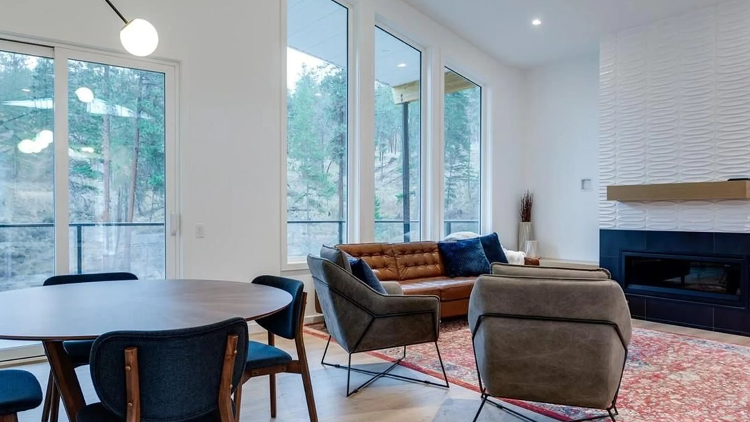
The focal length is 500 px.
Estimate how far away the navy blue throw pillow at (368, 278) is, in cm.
346.3
